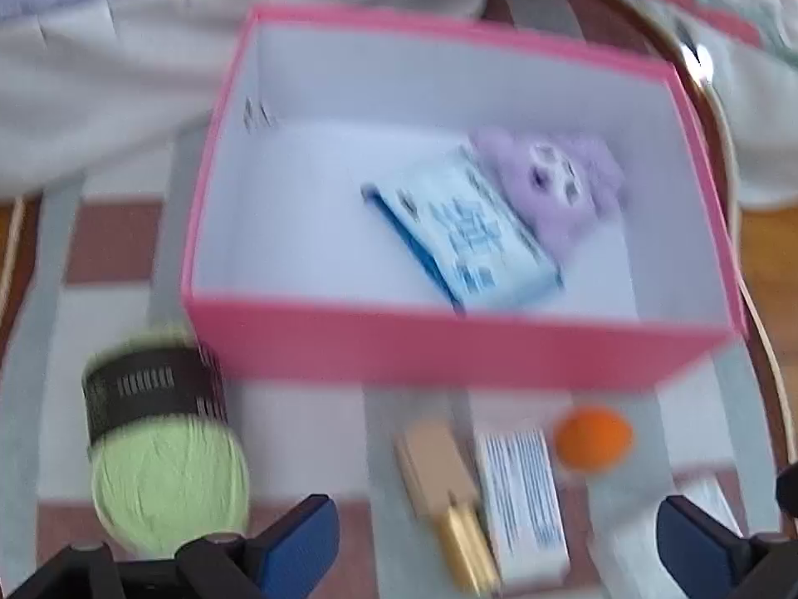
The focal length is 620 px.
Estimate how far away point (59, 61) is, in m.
0.281
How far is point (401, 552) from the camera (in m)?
0.328
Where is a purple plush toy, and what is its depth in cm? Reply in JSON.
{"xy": [558, 181], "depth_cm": 40.3}
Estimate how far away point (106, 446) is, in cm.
24.2
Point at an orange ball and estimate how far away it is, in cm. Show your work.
Location: (593, 436)
Edge pixels: (552, 449), (633, 429)
Size in pixels = sqrt((633 - 552)^2 + (449 - 429)^2) = 83 px
Actual size ≈ 5.0 cm
Distance = focal length * actual size / size in pixels = 620 * 5.0 / 83 = 37.3 cm
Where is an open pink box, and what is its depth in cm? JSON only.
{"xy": [454, 343], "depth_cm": 30.0}
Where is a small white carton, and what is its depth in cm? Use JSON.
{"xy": [521, 505], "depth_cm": 33.4}
